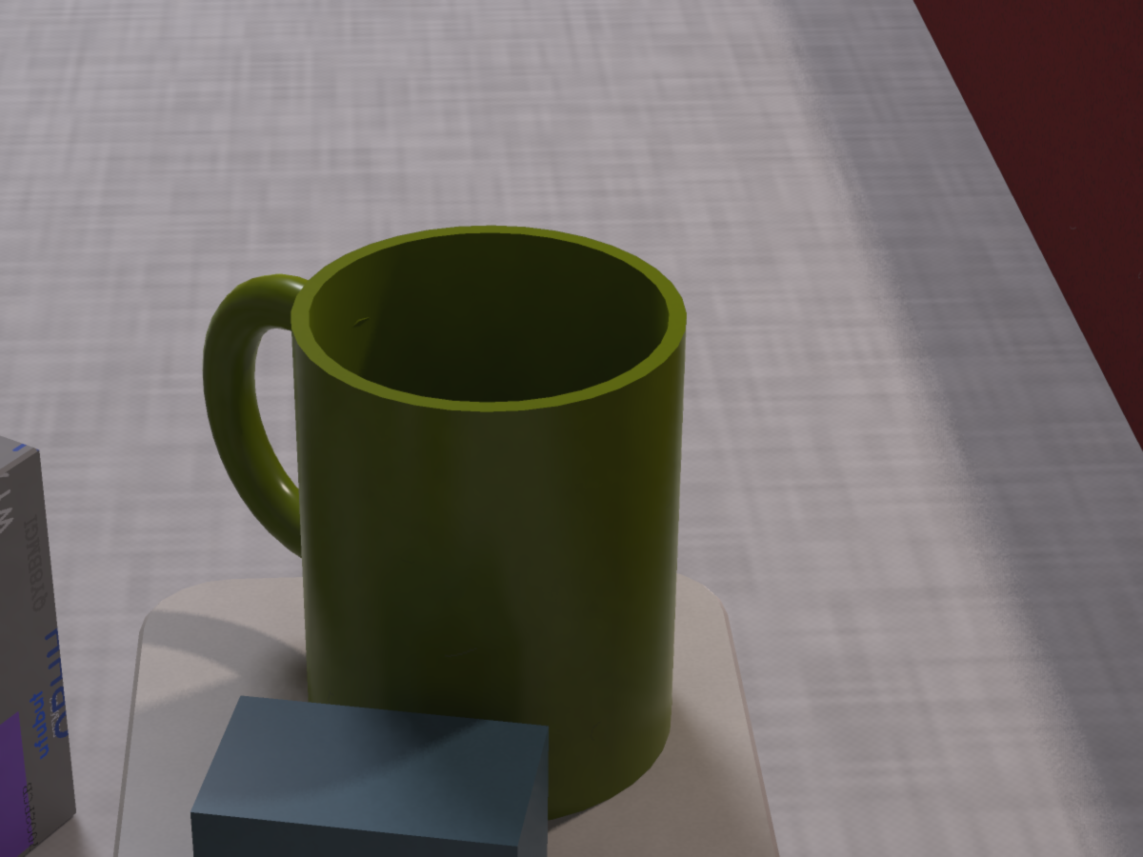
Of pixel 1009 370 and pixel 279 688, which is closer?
pixel 279 688

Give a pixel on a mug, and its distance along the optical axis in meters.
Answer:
(477, 499), 0.434 meters

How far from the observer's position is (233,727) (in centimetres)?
44.1

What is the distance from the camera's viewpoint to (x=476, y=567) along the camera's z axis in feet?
1.445

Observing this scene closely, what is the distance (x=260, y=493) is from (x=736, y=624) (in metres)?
0.196

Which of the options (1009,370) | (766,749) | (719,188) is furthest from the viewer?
(719,188)

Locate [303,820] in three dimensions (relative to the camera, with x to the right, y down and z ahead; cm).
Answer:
(-4.2, 6.1, 42.0)

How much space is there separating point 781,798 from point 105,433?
0.239m

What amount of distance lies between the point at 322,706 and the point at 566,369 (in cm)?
8.3

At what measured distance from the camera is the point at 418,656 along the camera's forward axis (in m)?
0.452

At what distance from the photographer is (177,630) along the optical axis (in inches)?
20.38

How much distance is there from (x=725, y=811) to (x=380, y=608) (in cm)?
7.3

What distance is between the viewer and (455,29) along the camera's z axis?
100.9 cm

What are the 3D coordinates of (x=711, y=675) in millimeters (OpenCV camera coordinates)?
(26, 47, 507)

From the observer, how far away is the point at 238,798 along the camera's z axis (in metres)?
0.425

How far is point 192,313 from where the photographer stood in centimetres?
81.2

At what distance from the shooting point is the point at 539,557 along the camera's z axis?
441 millimetres

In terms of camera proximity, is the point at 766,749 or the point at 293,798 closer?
the point at 293,798
